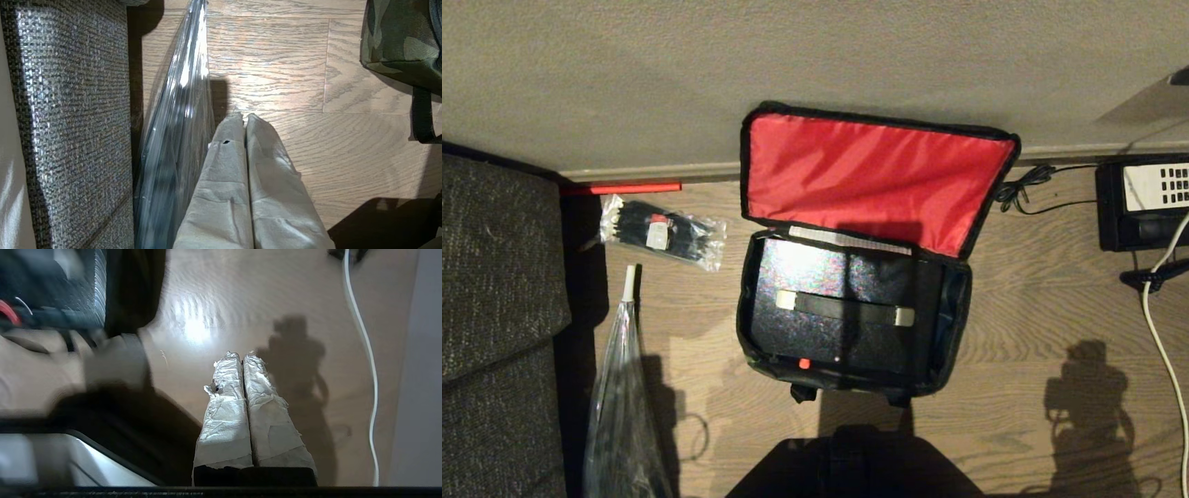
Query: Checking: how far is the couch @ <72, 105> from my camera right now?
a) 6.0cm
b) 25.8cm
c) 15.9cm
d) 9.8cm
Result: b
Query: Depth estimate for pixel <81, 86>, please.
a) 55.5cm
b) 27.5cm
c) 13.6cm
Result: b
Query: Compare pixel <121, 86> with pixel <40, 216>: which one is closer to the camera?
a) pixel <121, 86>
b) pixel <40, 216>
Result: b
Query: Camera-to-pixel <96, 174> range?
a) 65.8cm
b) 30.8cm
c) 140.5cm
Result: b
